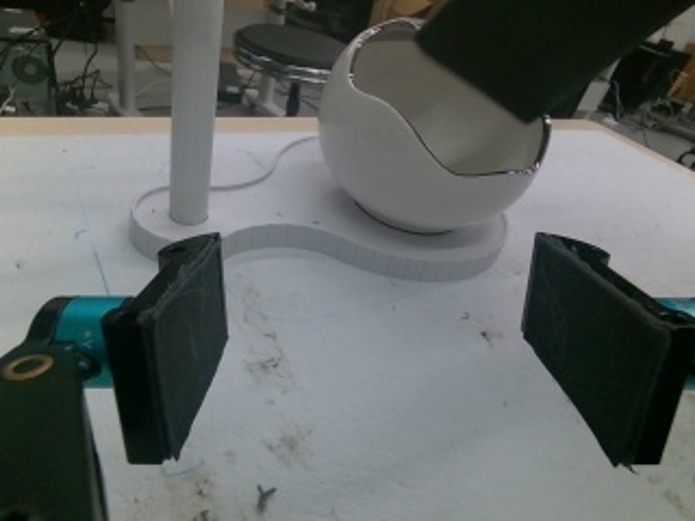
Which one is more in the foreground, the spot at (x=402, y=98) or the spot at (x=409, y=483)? spot at (x=409, y=483)
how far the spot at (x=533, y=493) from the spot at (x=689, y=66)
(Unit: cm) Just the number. 486.4
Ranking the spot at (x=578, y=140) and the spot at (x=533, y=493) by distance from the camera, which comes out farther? spot at (x=578, y=140)
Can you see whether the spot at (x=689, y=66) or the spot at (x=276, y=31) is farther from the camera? spot at (x=689, y=66)
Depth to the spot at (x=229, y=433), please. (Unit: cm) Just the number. 17.4
